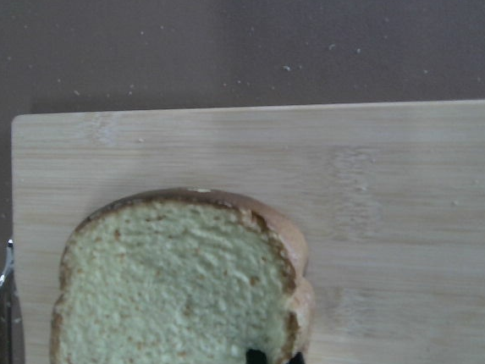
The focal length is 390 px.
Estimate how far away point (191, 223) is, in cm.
15.3
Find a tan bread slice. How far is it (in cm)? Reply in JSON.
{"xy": [172, 292], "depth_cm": 15.4}
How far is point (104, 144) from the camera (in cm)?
18.2
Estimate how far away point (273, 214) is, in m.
0.158
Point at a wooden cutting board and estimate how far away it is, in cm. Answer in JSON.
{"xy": [393, 216], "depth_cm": 15.3}
